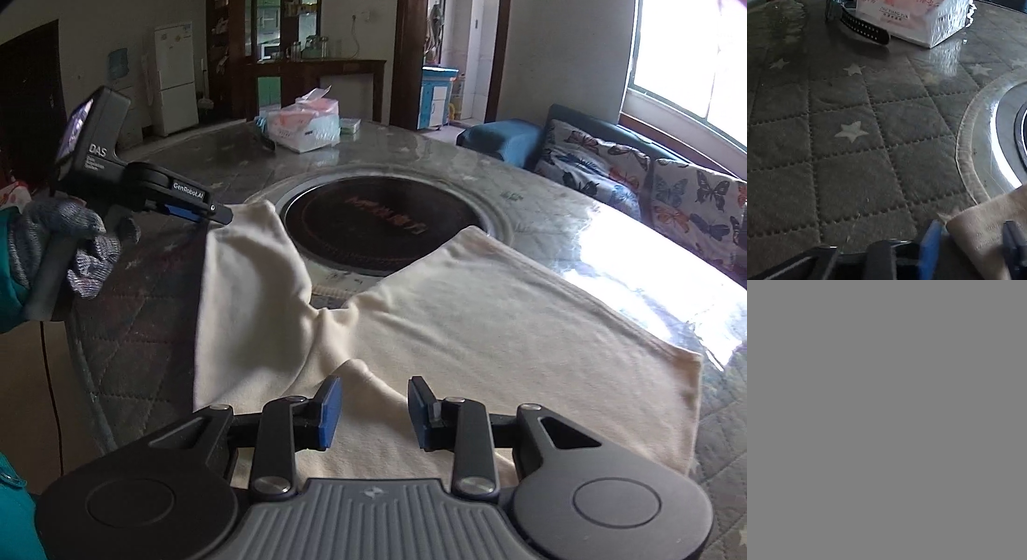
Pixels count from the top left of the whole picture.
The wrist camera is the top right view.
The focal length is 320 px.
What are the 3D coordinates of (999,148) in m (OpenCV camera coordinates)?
(0.086, 0.007, 0.236)

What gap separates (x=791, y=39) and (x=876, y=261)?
0.360m

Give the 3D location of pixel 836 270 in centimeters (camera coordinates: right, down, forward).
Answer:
(-1.8, 4.0, 9.6)

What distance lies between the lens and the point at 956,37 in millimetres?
401

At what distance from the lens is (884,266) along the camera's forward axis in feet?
0.304

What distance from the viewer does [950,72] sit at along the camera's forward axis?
32.5 cm

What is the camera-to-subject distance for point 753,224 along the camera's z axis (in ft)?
0.595

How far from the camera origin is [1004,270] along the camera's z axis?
0.144 m

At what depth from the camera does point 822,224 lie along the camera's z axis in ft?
0.597

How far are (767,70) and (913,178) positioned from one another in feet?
0.704

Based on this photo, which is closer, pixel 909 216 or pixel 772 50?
pixel 909 216

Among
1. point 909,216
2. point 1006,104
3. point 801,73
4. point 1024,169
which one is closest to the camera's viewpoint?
point 909,216

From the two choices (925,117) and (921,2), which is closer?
(925,117)

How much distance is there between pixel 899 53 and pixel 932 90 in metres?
0.084

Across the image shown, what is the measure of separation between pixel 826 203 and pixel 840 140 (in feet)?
0.195

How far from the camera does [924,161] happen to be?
223 millimetres

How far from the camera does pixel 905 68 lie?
1.078 ft
